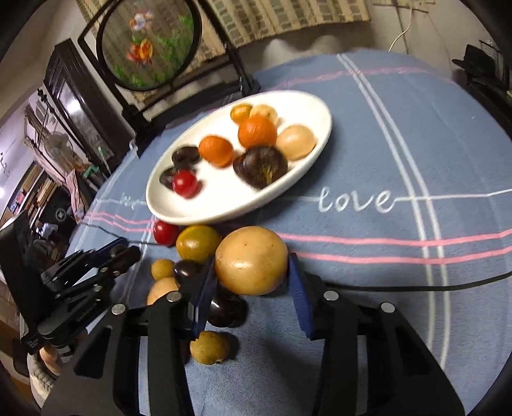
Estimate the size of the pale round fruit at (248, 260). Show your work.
Physical size ≈ 4.3 cm
Edge pixels: (215, 260), (287, 260)
Size in pixels = 287 - 215 = 72 px
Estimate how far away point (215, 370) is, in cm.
10.9
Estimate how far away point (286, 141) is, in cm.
18.5
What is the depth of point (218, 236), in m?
0.165
